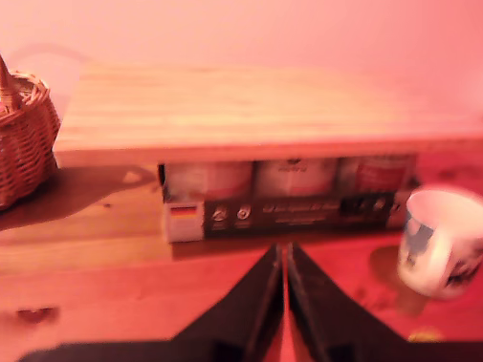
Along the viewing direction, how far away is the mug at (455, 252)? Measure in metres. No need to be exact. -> 0.40 m
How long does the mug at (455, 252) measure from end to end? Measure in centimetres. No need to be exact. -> 12 cm
